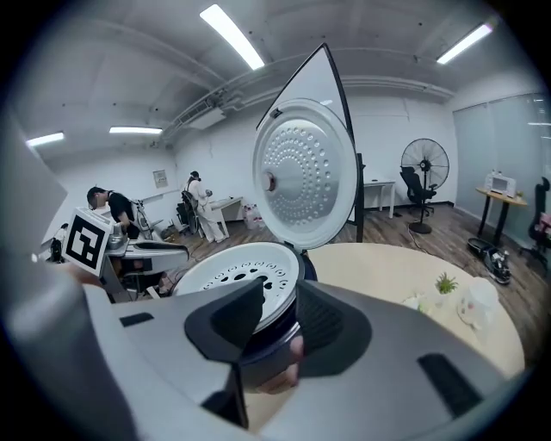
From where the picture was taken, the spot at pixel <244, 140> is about 291 cm away.
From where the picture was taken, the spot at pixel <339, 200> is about 16 cm away.
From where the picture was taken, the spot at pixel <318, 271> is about 47 cm away.
